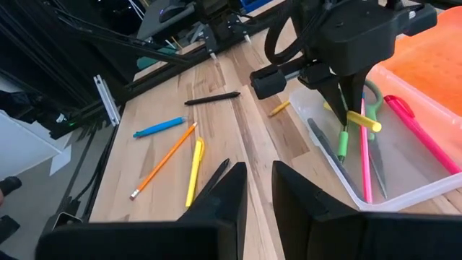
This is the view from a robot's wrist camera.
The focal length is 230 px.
Which way must the yellow marker seen at x=198, y=155 move to reach the pink pen seen at x=398, y=105, left or right?
A) right
B) left
A) right
Is the black pen seen at x=233, y=94 supposed to come closer to the camera or go farther from the camera to get to the pink pen seen at x=398, y=105?
A) closer
B) farther
A) closer
Would the black pen seen at x=233, y=94 be to the left of the fingers in this picture?
A) No
B) Yes
B) Yes
Would a 0.1 metres forward shift leave the gripper's fingertips short of the yellow marker seen at x=198, y=155?
A) Yes
B) No
A) Yes
Vertical direction only, in the image: which way is the black pen seen at x=233, y=94 from the yellow marker seen at x=198, y=155, up or down?
A) up
B) down
A) up
Please state whether the yellow marker seen at x=198, y=155 is down or up from the pink pen seen at x=398, y=105 in the image frame.
A) up
B) down
B) down
